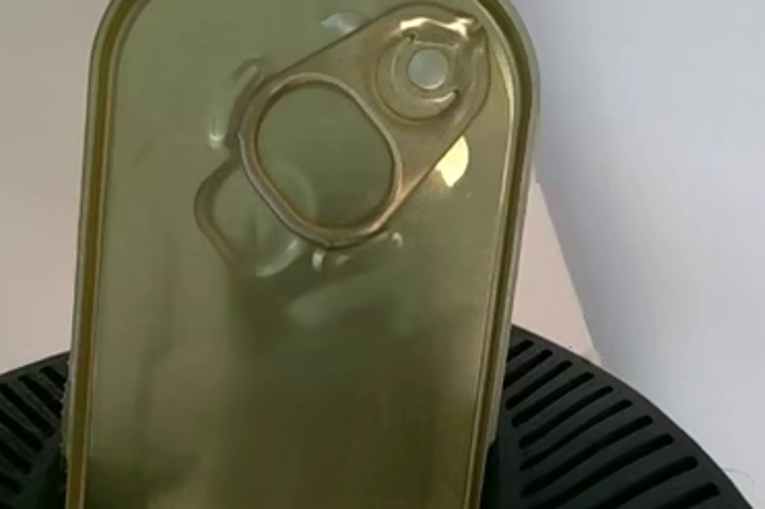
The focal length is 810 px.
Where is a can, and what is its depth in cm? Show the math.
Location: (312, 112)
Edges: (76, 296), (504, 346)
Apparent size = sqrt((504 - 76)^2 + (346 - 296)^2) = 431 px
Physical size ≈ 5.3 cm
Distance from the camera = focal length * physical size / apparent size = 810 * 5.3 / 431 = 10.0 cm
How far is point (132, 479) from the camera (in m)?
0.100
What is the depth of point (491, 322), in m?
0.097
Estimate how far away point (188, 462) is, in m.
0.100
